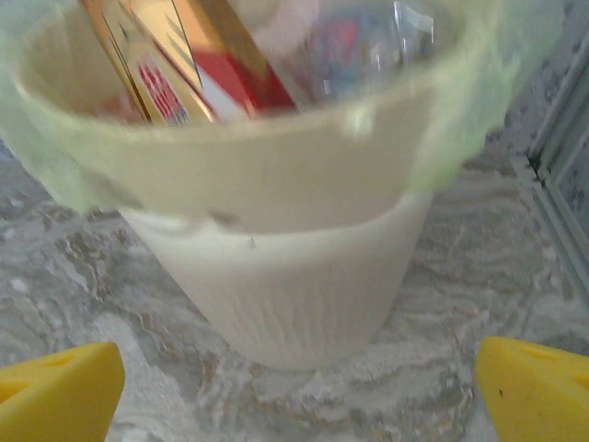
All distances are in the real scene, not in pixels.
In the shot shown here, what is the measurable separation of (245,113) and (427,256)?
13.46 inches

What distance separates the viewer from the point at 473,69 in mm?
139

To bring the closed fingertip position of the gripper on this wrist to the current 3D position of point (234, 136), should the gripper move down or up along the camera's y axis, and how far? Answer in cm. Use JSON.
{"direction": "up", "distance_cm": 6.5}

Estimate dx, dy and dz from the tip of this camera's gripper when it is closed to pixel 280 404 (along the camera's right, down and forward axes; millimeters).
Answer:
(-16, 139, 247)

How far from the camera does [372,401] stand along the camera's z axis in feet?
1.10

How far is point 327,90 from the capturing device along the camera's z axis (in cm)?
23.1

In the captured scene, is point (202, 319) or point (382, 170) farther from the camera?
point (202, 319)

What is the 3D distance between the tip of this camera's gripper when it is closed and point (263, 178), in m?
0.07

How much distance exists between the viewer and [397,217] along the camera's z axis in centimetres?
20.5

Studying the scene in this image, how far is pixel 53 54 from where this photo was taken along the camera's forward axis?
0.21m

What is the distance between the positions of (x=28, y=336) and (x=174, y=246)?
34.9 cm

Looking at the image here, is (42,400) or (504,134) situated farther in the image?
(504,134)

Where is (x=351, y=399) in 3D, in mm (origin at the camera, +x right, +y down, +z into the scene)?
(52, 168, 337)

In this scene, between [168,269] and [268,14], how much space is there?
180 millimetres

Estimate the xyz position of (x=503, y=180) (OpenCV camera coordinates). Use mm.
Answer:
(293, -57, 503)

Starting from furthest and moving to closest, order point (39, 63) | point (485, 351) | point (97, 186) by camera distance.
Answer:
point (39, 63)
point (97, 186)
point (485, 351)

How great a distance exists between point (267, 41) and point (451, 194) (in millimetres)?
360

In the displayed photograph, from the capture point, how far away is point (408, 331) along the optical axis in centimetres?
37.5

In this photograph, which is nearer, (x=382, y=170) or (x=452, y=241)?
(x=382, y=170)

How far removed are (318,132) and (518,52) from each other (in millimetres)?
96

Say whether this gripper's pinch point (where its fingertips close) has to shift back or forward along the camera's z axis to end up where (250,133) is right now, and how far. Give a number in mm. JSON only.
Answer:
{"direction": "forward", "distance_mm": 30}

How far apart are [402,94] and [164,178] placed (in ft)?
0.31

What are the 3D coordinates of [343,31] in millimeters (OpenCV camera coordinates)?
(30, -119, 224)

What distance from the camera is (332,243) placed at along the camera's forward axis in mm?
189

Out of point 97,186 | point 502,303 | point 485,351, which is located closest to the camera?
point 485,351

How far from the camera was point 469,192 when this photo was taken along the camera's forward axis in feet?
1.62

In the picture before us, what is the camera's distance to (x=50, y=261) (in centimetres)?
48.3
